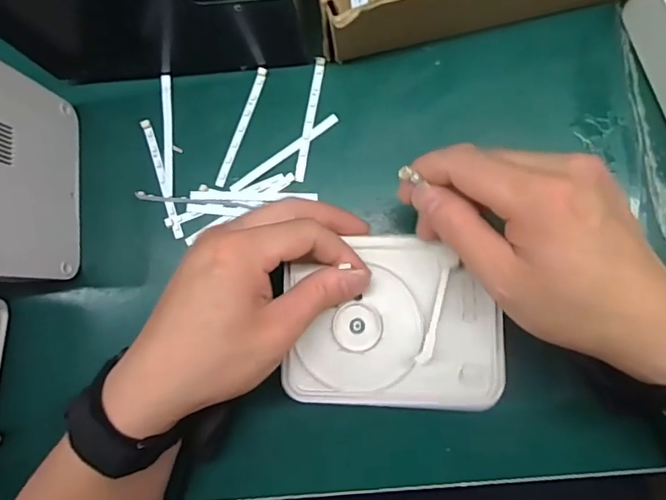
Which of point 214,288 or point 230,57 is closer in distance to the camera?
point 214,288

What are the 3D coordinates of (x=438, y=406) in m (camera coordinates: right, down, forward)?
(0.060, 0.089, 0.279)

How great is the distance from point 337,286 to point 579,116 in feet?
0.665

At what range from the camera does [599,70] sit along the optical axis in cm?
32.7

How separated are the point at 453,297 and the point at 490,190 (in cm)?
8.1

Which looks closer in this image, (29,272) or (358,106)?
(29,272)

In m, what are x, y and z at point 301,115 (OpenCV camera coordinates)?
(-0.022, -0.094, 0.343)

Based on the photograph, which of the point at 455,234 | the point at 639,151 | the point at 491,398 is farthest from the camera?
the point at 639,151

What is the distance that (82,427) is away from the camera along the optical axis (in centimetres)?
23.3

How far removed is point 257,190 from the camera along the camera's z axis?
342 millimetres

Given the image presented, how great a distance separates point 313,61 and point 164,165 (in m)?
0.129

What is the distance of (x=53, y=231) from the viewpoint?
0.321 metres

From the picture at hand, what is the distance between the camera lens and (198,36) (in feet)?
1.155

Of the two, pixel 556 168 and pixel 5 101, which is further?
pixel 5 101

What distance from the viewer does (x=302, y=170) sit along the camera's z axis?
1.114 ft

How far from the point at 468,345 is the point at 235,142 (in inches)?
8.19

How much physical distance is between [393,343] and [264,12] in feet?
0.801

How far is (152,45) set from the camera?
0.352m

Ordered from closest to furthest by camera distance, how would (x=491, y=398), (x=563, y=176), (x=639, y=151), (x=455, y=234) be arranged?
(x=563, y=176) < (x=455, y=234) < (x=491, y=398) < (x=639, y=151)

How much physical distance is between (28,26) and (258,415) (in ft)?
0.973

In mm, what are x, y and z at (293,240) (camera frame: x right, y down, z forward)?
(-21, -5, 252)

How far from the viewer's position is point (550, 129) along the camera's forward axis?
0.327m

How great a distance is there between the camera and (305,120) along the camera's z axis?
0.342 m
